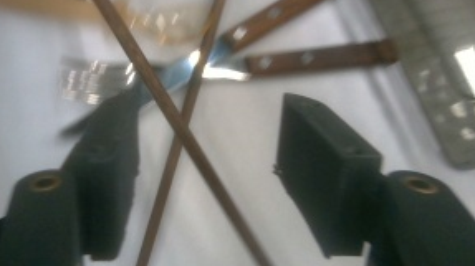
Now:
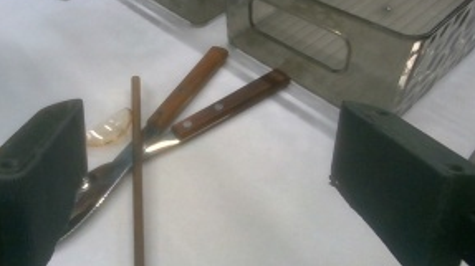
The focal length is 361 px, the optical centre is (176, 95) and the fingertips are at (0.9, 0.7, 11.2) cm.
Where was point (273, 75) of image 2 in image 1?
[382, 48]
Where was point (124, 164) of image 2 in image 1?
[182, 75]
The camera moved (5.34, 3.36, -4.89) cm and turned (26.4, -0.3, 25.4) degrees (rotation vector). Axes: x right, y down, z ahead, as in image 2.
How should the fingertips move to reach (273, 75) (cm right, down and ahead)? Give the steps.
Match in image 1: (382, 48)
Lens distortion: small
Without the rotation = (382, 48) rotated by (-26.4, 0.3, -25.4) degrees = (379, 126)
Parallax in x = 379 - 273 = 106 px
Pixels from centre = 379 - 176 = 203 px
Depth = (focal length * move right - pixels from centre * move ahead) / parallax = (361 * 5.34 - 203 * (-4.89)) / 106 = (1927.74 - (-992.67)) / 106 = 2920.41 / 106 = 27.6 cm
Right of the camera = (x - centre x) * depth / focal length = (273 - 176) * 27.6 / 361 = 7.4 cm
Down from the camera = (y - centre y) * depth / focal length = (75 - 95) * 27.6 / 361 = -1.5 cm
From the fingertips = (right, down, depth) - fingertips = (7.4, -1.5, 27.6) - (0.9, 0.7, 11.2) = (6.5, -2.2, 16.4) cm
Would closing now pinch that exact spot? no
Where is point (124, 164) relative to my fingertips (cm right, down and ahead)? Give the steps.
Match in image 1: (182, 75)
Lens distortion: small
Without the rotation = (182, 75) rotated by (-26.4, 0.3, -25.4) degrees = (213, 243)
Parallax in x = 213 - 124 = 89 px
Pixels from centre = 213 - 176 = 37 px
Depth = (focal length * move right - pixels from centre * move ahead) / parallax = (361 * 5.34 - 37 * (-4.89)) / 89 = (1927.74 - (-180.93)) / 89 = 2108.67 / 89 = 23.7 cm
Right of the camera = (x - centre x) * depth / focal length = (124 - 176) * 23.7 / 361 = -3.4 cm
Down from the camera = (y - centre y) * depth / focal length = (164 - 95) * 23.7 / 361 = 4.5 cm
From the fingertips = (right, down, depth) - fingertips = (-3.4, 4.5, 23.7) - (0.9, 0.7, 11.2) = (-4.3, 3.8, 12.5) cm
Would closing now pinch that exact spot? no
